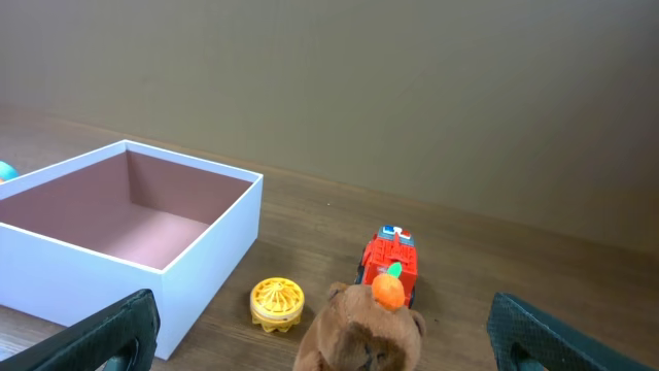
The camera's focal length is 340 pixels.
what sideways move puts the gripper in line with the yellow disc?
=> 48 millimetres to the left.
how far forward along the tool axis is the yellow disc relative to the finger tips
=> 166 millimetres.
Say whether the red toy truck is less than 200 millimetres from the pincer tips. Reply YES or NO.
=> NO.
